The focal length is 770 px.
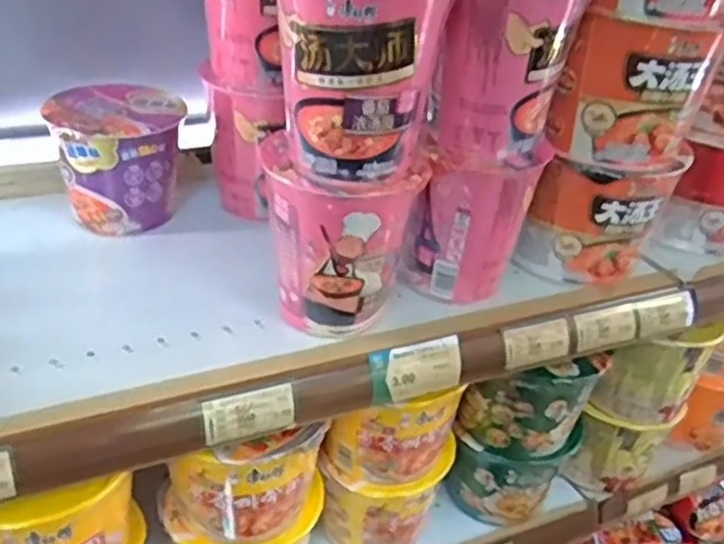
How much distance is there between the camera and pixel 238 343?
524 mm

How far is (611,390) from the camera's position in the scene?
73.6 cm

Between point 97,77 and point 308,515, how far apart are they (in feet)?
1.312

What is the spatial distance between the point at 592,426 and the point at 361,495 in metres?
0.259

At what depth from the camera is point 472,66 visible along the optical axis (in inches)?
19.16

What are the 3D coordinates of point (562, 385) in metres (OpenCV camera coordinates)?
(0.165, 0.093, 0.632)

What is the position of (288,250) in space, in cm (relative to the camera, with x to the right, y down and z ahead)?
(-4.8, -1.4, 50.2)

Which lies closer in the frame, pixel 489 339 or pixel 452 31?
pixel 452 31

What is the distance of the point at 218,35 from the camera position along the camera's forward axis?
58.8 cm

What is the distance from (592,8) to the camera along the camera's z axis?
0.512 meters

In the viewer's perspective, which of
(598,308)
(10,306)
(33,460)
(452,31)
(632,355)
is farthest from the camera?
(632,355)

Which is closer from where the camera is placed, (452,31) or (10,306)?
(452,31)

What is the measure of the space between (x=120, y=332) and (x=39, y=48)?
0.842 feet

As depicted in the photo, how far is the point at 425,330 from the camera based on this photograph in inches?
21.33

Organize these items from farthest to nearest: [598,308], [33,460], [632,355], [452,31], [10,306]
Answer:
1. [632,355]
2. [598,308]
3. [10,306]
4. [452,31]
5. [33,460]

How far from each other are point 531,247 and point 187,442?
31.3 cm

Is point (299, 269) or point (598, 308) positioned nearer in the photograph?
point (299, 269)

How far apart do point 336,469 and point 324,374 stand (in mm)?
185

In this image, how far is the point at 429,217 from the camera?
54.6 centimetres

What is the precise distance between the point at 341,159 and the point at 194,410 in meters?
0.175

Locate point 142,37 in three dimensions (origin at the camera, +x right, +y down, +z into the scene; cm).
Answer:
(-17.9, -19.1, 62.6)

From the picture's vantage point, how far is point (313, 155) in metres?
0.467

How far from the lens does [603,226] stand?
588mm
